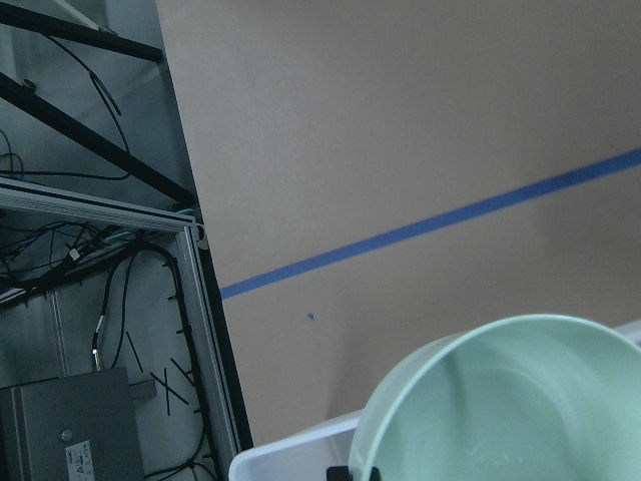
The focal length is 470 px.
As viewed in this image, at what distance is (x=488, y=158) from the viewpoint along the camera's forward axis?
0.318m

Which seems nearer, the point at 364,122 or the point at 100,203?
the point at 364,122

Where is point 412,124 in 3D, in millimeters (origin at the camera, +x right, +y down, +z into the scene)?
(67, -87, 342)

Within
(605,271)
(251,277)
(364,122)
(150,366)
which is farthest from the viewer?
(150,366)

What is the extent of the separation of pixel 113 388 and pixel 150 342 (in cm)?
16.6

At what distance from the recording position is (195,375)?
124.4 centimetres

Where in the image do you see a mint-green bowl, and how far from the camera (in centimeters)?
[501, 402], 20.8 centimeters

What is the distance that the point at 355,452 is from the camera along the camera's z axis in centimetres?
17.5

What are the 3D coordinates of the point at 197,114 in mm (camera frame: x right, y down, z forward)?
(-113, -118, 428)

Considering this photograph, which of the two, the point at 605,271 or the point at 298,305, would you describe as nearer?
the point at 605,271

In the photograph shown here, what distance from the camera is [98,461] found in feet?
3.578

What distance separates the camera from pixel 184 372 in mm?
1268

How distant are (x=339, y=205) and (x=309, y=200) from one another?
0.084ft

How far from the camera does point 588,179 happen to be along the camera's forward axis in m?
0.292

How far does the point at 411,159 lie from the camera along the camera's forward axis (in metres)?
0.341

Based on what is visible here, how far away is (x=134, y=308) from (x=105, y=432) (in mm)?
359

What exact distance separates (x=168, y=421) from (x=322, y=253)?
1.117 meters

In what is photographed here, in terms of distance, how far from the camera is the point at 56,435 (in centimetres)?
101.8
